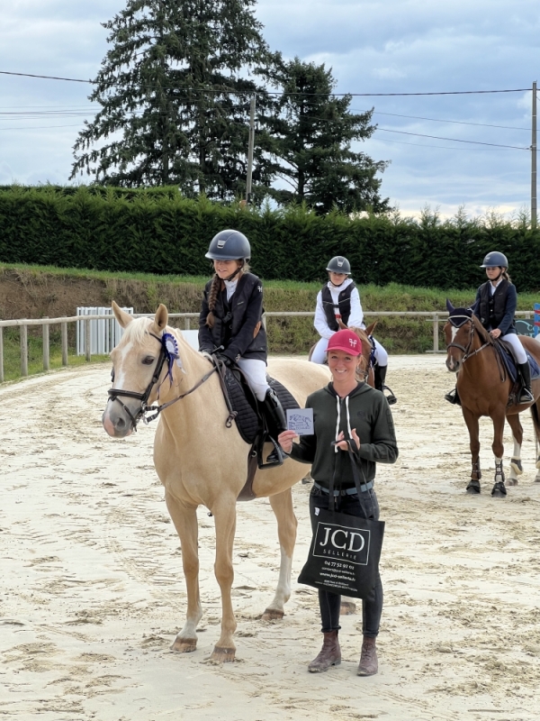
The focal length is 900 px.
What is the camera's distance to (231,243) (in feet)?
17.8

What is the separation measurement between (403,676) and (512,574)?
2.13 m

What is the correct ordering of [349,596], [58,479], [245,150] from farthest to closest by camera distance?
[245,150], [58,479], [349,596]

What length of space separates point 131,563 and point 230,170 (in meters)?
39.9

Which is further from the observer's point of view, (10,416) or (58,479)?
(10,416)

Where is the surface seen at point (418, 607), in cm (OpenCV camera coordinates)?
(93, 154, 561)

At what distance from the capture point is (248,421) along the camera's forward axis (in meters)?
5.20

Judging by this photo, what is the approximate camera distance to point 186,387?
16.0ft

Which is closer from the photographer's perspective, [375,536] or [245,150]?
[375,536]

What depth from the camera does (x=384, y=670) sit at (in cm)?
456

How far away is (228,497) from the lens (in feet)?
16.1

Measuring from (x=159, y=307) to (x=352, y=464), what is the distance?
126 cm

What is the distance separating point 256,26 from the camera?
46.3 meters

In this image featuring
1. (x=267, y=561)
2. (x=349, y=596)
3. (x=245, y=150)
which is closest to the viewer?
(x=349, y=596)

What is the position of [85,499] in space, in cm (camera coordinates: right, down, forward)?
(-177, 134, 863)

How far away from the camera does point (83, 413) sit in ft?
46.7

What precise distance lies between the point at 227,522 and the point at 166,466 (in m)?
0.46

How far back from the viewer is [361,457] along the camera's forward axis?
14.6ft

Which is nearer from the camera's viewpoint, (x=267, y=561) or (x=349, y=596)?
(x=349, y=596)

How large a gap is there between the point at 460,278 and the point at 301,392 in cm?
2620

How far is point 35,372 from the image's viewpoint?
2009cm

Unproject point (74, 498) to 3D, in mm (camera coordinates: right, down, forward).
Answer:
(-1886, 1331, 8656)

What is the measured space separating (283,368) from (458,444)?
6455mm
